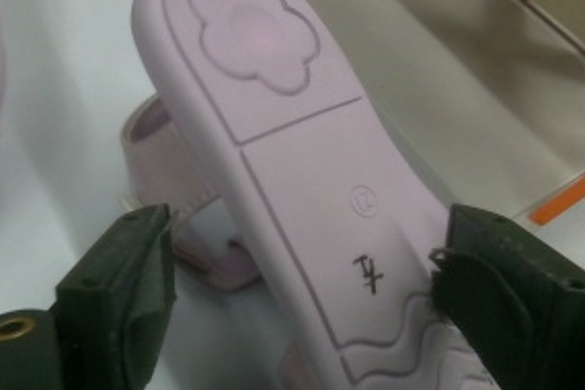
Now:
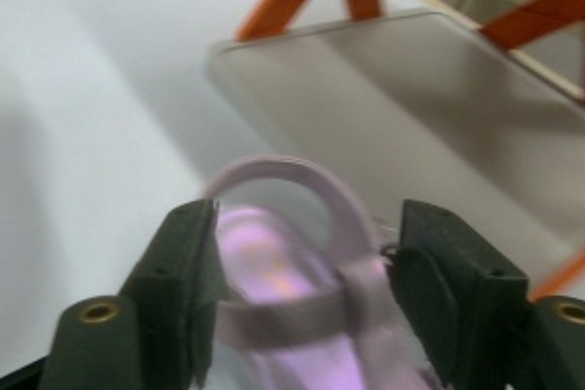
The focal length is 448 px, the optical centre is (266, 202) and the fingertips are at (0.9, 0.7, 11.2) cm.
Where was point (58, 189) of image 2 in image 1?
[73, 41]
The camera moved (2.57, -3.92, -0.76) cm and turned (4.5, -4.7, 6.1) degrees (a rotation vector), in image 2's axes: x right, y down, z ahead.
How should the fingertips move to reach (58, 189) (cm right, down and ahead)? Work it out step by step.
In image 1: (73, 41)
Lens distortion: small
Corrected for the turn = (73, 41) rotated by (-4.5, 4.7, -6.1) degrees = (106, 102)
Parallax in y = 102 - 189 = -87 px
Pixels from centre = 102 - 202 = -100 px
Depth = (focal length * move down - pixels from centre * move ahead) / parallax = (448 * (-3.92) - (-100) * (-0.76)) / (-87) = (-1756.16 - 76) / (-87) = -1832.16 / (-87) = 21.1 cm
Right of the camera = (x - centre x) * depth / focal length = (58 - 266) * 21.1 / 448 = -9.8 cm
Down from the camera = (y - centre y) * depth / focal length = (189 - 202) * 21.1 / 448 = -0.6 cm
Offset = (right, down, depth) - fingertips = (-9.8, -0.6, 21.1) - (0.9, 0.7, 11.2) = (-10.7, -1.3, 9.9) cm
Is that point where the fingertips would close? no
